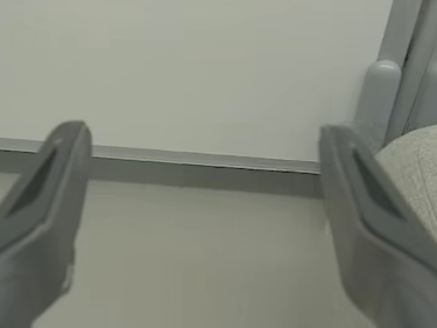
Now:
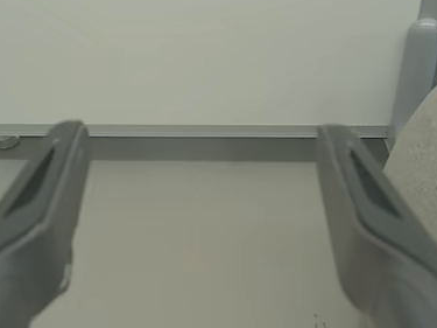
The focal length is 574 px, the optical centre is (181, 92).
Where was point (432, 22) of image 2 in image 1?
[391, 65]
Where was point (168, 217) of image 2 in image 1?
[105, 244]
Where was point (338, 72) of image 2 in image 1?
[292, 107]
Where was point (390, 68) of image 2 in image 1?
[346, 107]
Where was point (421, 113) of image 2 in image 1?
hidden
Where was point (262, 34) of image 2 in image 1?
[216, 62]
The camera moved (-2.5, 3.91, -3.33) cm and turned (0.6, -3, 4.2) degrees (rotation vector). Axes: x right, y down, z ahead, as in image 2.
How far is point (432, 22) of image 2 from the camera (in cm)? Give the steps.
In image 1: (391, 65)
Lens distortion: small
Corrected for the turn = (391, 65) rotated by (-0.6, 3, -4.2) degrees = (423, 54)
Parallax in y = 54 - 22 = 32 px
Pixels from centre = 54 - 92 = -38 px
Depth = (focal length × move down - pixels from centre × move ahead) / parallax = (574 × 3.91 - (-38) × (-3.33)) / 32 = (2244.34 - 126.54) / 32 = 2117.8 / 32 = 66.2 cm
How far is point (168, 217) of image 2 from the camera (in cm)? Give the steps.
In image 1: (105, 244)
Lens distortion: small
Corrected for the turn = (105, 244) rotated by (-0.6, 3, -4.2) degrees = (147, 254)
Parallax in y = 254 - 217 = 37 px
Pixels from centre = 254 - 92 = 162 px
Depth = (focal length × move down - pixels from centre × move ahead) / parallax = (574 × 3.91 - 162 × (-3.33)) / 37 = (2244.34 - (-539.46)) / 37 = 2783.8 / 37 = 75.2 cm
